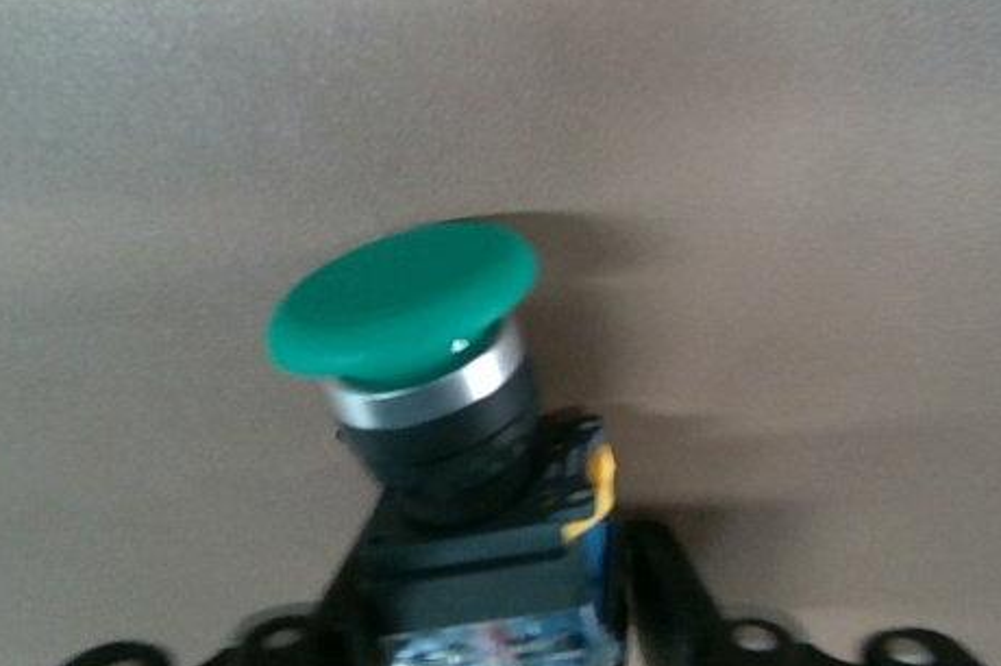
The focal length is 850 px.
**Give me the depth of the green-capped button.**
11.3cm.

**The green-capped button length?**
3.8cm.

